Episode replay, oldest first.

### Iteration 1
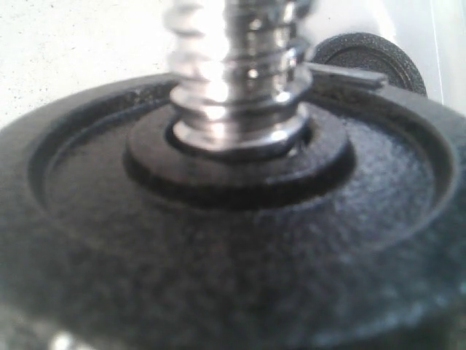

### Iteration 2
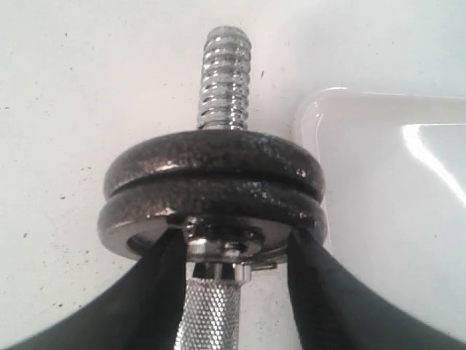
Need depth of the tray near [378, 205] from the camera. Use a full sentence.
The tray near [378, 205] sits 22.0 cm from the camera.
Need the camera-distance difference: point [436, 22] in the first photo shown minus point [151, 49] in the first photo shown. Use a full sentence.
Relative to the camera, point [436, 22] in the first photo shown is deeper than point [151, 49] in the first photo shown by 4.3 cm.
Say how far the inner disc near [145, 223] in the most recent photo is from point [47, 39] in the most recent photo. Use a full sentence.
The estimated distance from point [47, 39] in the most recent photo to the inner disc near [145, 223] in the most recent photo is 15.9 cm.
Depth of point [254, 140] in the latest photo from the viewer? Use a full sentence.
The distance between the camera and point [254, 140] in the latest photo comes out to 11.8 cm.
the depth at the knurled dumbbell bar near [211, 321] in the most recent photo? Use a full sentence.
Judging by eye, the knurled dumbbell bar near [211, 321] in the most recent photo is 12.8 cm from the camera.
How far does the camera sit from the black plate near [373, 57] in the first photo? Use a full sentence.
Relative to the camera, the black plate near [373, 57] in the first photo sits at a depth of 23.8 cm.
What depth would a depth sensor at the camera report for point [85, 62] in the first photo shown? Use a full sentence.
Point [85, 62] in the first photo shown has a depth from the camera of 22.0 cm.
